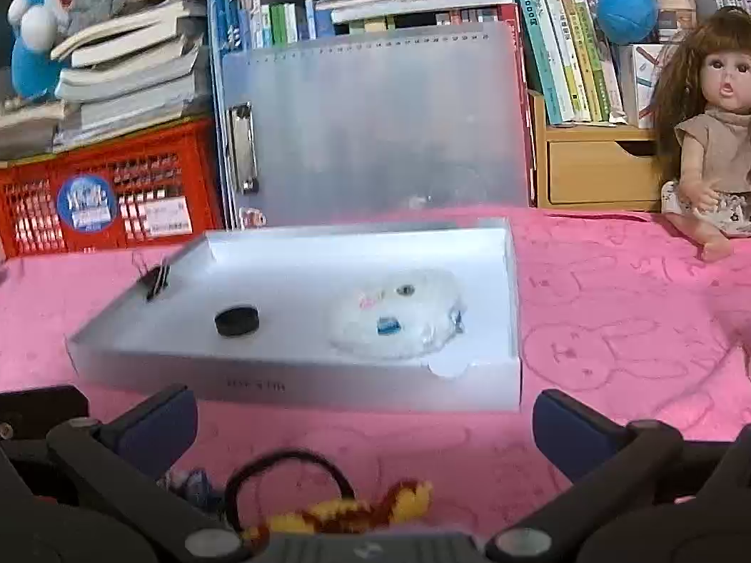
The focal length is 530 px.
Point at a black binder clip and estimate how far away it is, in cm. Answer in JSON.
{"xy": [155, 280], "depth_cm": 42.5}
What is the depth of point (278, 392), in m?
0.29
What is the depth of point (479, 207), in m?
0.55
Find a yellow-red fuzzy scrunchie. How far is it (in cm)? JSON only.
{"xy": [363, 511], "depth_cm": 19.9}
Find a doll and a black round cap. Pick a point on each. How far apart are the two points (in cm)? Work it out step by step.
Doll: at (734, 144), depth ≈ 42.2 cm
Black round cap: at (238, 320), depth ≈ 37.9 cm
Gap in the image plane ≈ 47.8 cm
Depth gap = 42.2 - 37.9 = 4.3 cm
Total distance = √(gap in the image plane² + depth gap²) = √(47.8² + 4.3²) = 48.0 cm
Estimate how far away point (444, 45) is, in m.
0.52
